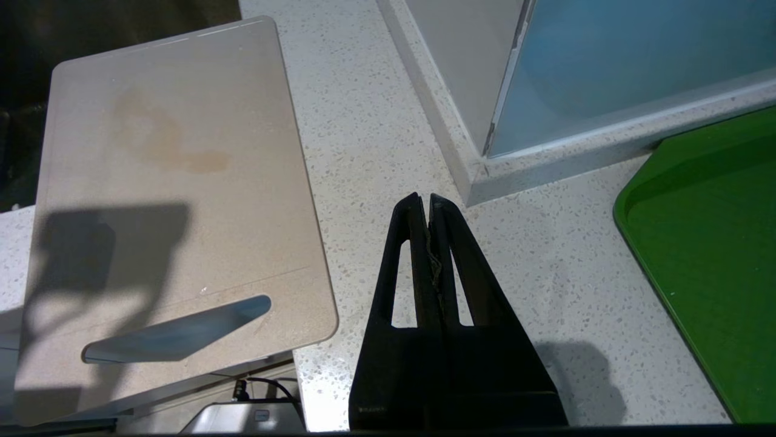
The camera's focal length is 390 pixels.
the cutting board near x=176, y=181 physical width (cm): 27.3
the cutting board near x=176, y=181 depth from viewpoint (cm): 39.7
